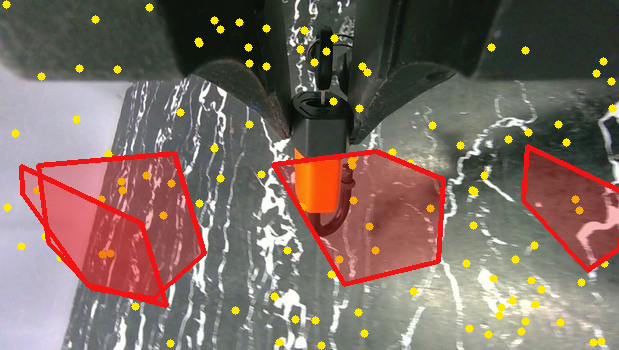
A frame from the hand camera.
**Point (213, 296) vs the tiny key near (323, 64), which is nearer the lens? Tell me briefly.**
The tiny key near (323, 64) is the nearer one.

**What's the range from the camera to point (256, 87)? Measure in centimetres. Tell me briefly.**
The camera is 8.4 centimetres from point (256, 87).

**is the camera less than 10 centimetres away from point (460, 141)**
no

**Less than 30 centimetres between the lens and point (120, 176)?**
no

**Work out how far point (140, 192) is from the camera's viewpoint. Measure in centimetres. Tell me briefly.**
Roughly 46.9 centimetres.

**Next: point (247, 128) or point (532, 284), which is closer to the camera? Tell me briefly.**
That would be point (532, 284).

